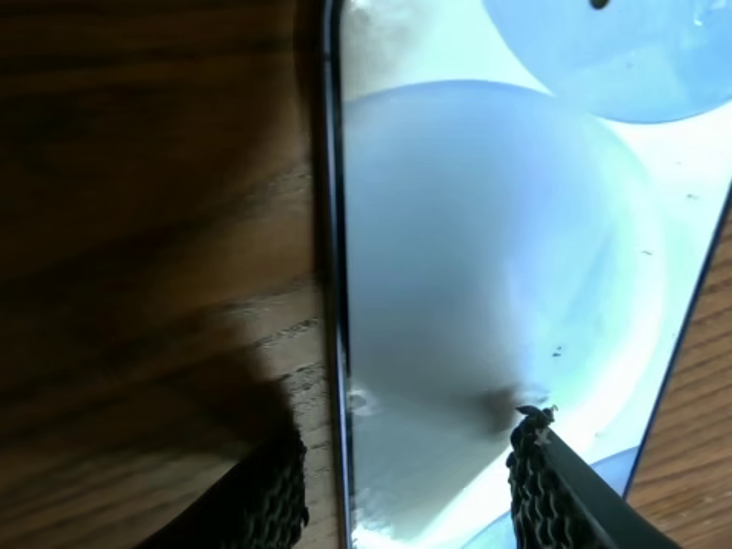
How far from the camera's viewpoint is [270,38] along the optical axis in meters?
0.06

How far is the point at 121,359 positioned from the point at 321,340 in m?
0.03

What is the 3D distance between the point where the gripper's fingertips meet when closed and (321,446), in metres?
0.01

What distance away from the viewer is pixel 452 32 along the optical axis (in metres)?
0.06

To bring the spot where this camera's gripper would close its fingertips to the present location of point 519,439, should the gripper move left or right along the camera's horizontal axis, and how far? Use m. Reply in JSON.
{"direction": "right", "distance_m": 0.027}

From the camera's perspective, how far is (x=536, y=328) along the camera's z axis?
0.09m

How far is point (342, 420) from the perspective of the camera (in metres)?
0.09

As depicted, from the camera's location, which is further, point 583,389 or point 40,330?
point 583,389

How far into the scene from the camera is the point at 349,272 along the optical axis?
0.08m

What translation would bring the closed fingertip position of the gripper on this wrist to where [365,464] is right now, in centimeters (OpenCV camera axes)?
(-0.4, 0.4, 0.3)

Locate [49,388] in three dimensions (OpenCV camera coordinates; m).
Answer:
(-0.048, 0.017, 0.078)

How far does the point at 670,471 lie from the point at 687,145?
11.2 centimetres

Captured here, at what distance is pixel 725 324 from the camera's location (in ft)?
0.39

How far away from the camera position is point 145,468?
0.09 m

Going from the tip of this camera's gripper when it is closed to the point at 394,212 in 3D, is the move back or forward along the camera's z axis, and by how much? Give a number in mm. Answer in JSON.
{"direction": "back", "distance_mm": 21}

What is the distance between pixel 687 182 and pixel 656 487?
10.9 centimetres

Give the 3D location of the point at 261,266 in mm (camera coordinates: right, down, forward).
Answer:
(-16, -1, 78)

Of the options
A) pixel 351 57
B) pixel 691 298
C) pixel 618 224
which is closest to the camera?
pixel 351 57

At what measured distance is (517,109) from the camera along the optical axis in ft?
0.23

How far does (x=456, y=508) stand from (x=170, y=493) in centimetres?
6.0

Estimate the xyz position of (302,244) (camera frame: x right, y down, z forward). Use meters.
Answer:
(-0.010, -0.005, 0.078)

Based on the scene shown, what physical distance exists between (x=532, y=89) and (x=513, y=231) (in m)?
0.02

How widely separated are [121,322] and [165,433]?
2.4 cm

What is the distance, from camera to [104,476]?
8.8 cm

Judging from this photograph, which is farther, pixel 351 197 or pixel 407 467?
pixel 407 467

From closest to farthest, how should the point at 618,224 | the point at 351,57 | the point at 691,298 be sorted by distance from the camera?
the point at 351,57 < the point at 618,224 < the point at 691,298

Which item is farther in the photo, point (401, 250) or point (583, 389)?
point (583, 389)
